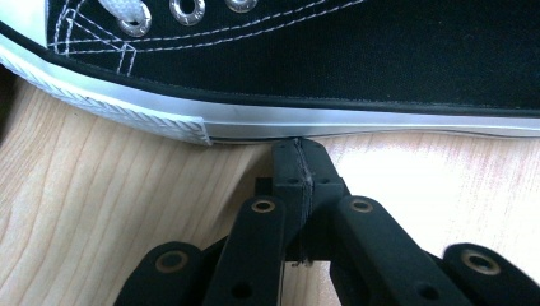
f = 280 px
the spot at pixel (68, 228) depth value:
11.0 centimeters
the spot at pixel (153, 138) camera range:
11.5 centimeters
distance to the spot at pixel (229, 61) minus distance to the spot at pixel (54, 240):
-3.3 centimeters
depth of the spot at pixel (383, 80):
7.8 centimeters
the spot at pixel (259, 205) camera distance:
7.4 centimeters
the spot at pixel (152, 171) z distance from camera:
11.3 centimeters
